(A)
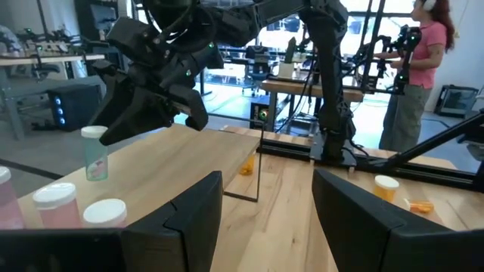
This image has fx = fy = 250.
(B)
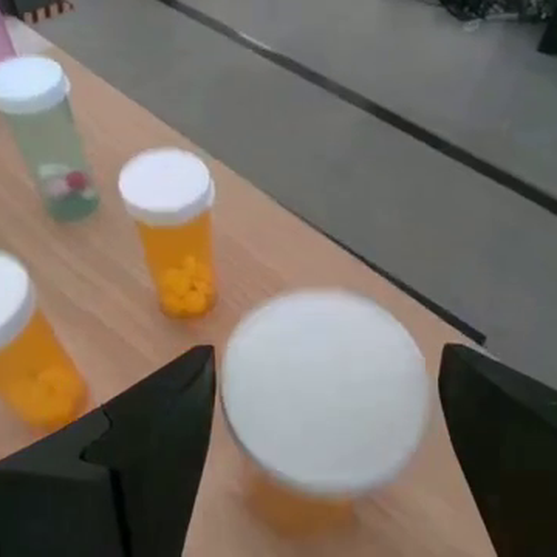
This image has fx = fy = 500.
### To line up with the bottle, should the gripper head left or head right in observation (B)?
Left

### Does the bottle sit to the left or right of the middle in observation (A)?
Left

